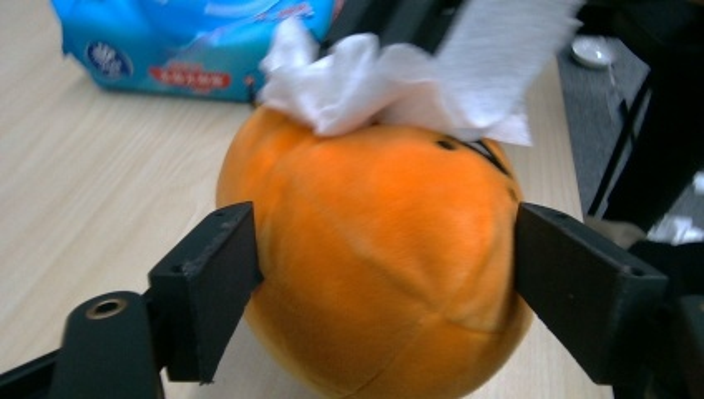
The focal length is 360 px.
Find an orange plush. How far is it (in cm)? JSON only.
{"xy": [389, 313], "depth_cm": 8.8}
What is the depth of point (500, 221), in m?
0.085
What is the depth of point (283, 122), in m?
0.113
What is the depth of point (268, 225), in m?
0.090
